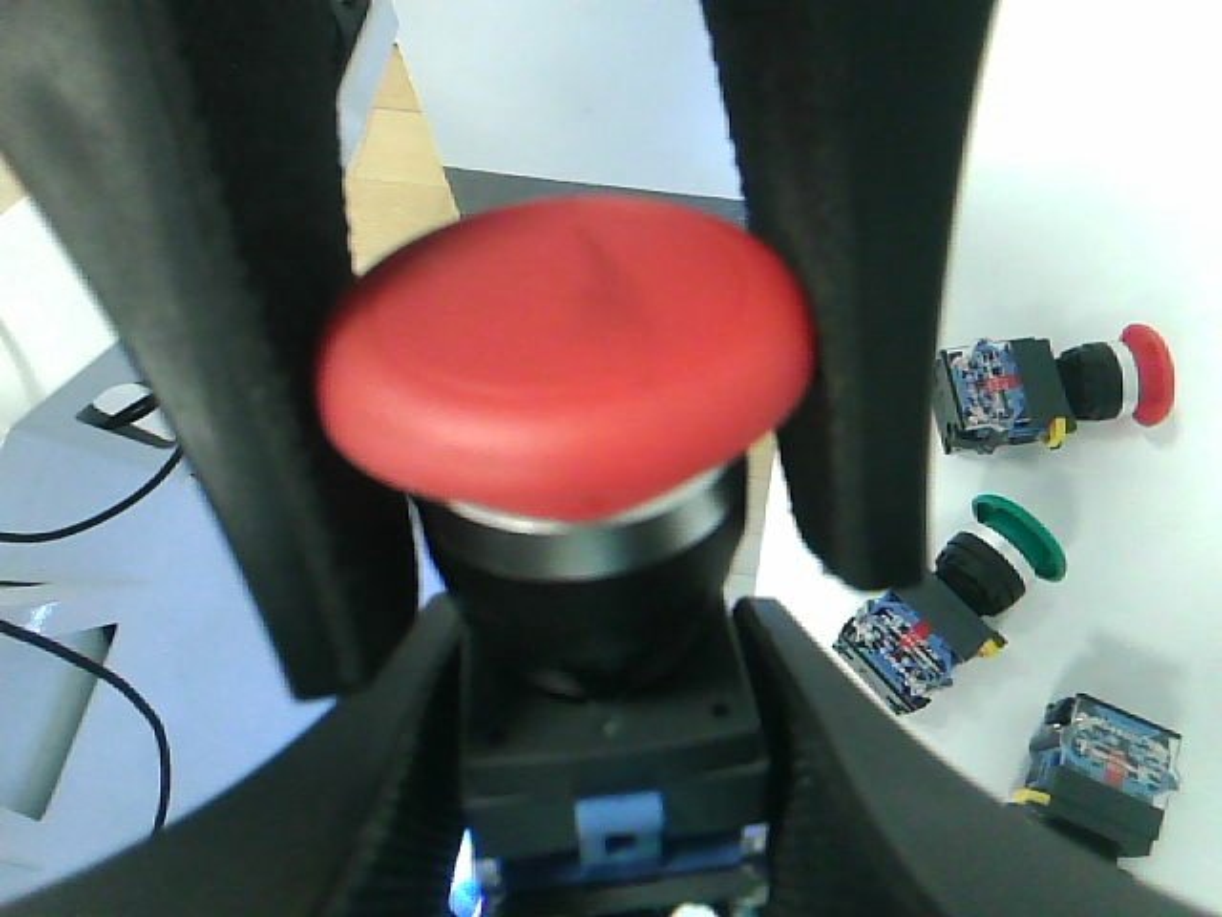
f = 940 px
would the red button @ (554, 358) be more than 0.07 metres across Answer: No
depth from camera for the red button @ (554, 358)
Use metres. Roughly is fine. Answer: ~0.07 metres
